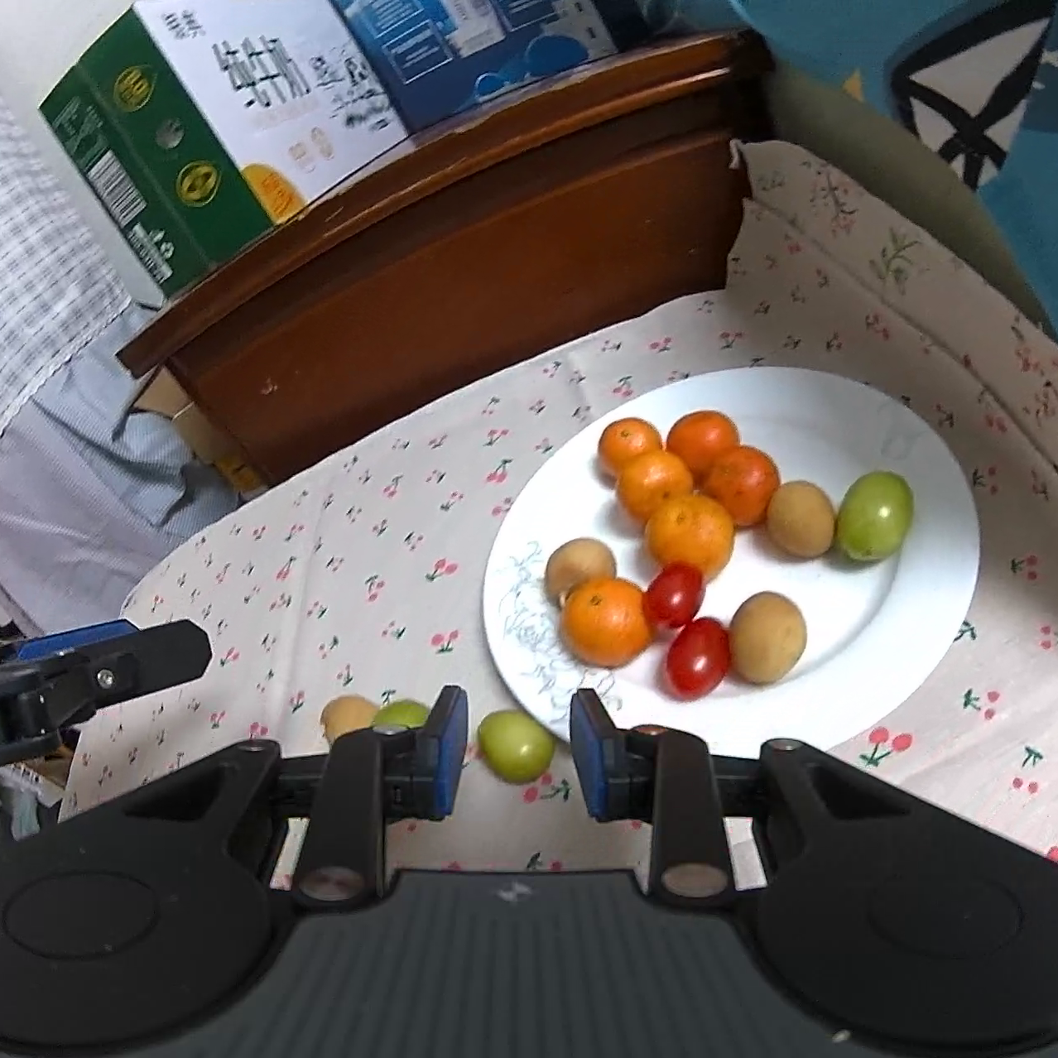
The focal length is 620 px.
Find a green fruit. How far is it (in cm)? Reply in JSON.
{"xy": [517, 746], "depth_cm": 20.8}
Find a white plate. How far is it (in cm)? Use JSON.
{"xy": [927, 630], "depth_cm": 16.7}
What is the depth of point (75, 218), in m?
0.557
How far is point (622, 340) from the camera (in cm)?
37.0
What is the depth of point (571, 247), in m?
0.356
